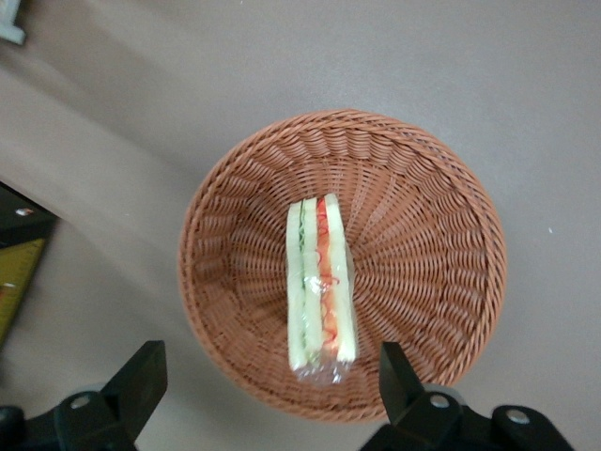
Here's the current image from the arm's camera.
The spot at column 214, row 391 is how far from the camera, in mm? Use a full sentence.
The spot at column 214, row 391 has a depth from the camera of 425 millimetres.
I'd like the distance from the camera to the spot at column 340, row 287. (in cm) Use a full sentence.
From the viewpoint of this photo, the spot at column 340, row 287 is 28.5 centimetres away.
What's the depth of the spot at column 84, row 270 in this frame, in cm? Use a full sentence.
The estimated depth of the spot at column 84, row 270 from the camera is 41.0 centimetres.
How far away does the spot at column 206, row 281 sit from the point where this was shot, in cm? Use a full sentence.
From where the picture was taken, the spot at column 206, row 281 is about 35.9 centimetres away.
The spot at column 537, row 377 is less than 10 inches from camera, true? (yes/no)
No
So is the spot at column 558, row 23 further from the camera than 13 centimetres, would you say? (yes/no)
Yes
